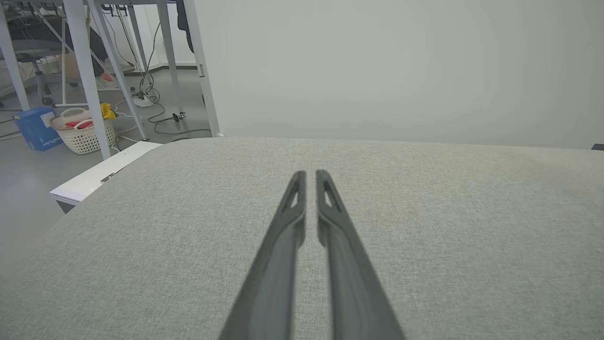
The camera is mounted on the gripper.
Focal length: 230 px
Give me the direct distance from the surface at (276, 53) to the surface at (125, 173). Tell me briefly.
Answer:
approx 44.0 cm
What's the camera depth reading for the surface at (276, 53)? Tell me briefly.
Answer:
Roughly 59.9 cm from the viewpoint.
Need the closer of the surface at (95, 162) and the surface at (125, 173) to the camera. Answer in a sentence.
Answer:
The nearer one is the surface at (125, 173).
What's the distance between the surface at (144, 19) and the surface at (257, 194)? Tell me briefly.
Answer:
Approximately 301.2 cm.
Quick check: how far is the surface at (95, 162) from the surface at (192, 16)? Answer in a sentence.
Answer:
My estimate is 96.1 cm.
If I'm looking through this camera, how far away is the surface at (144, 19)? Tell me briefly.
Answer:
Approximately 234.2 cm.
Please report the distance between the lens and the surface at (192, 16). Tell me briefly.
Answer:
Approximately 57.4 cm.
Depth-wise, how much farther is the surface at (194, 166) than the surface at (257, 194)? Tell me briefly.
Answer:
Roughly 6.7 cm.
